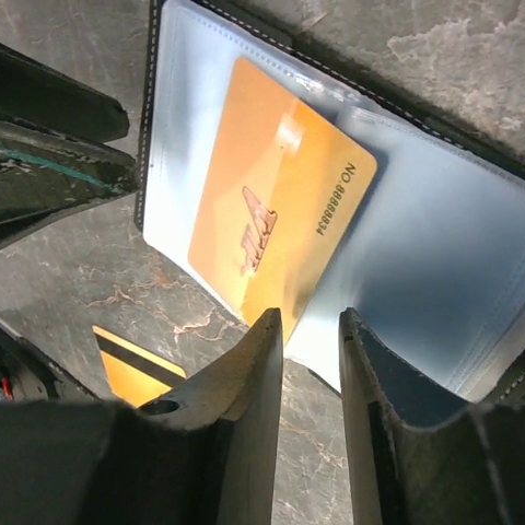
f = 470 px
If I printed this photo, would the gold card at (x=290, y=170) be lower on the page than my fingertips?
no

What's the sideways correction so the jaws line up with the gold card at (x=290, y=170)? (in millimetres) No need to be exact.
left 6 mm

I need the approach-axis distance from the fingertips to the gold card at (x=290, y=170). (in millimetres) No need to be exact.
26 mm

